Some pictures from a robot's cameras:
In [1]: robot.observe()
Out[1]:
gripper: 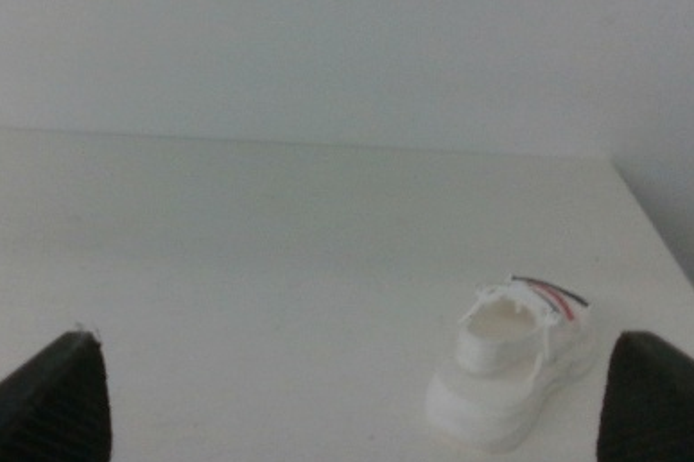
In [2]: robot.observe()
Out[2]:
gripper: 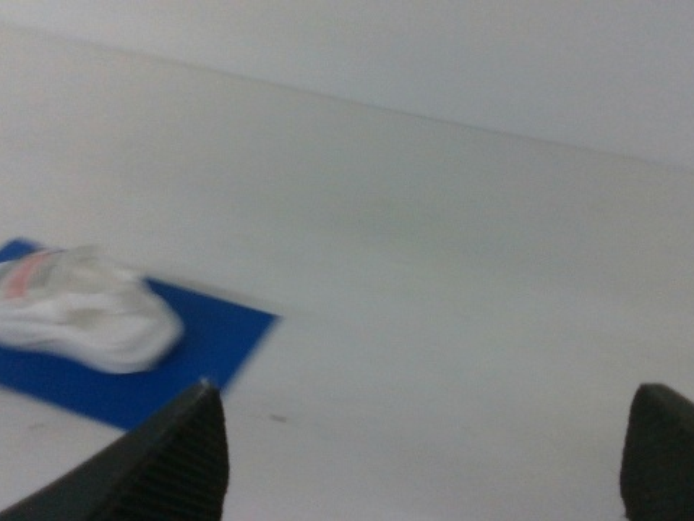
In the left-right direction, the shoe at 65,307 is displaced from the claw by 17.6 cm left.
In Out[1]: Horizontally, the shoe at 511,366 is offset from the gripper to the right.
